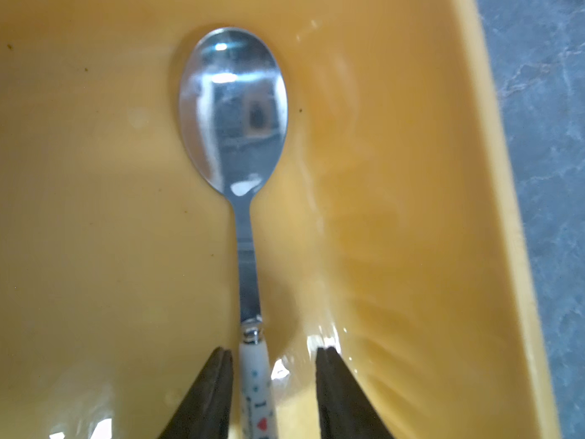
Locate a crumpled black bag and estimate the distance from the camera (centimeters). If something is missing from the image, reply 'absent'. absent
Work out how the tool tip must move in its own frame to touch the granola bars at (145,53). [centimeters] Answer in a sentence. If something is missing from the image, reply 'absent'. absent
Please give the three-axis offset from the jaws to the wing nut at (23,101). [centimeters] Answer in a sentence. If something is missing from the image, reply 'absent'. absent
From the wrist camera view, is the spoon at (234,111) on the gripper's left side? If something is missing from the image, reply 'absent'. yes
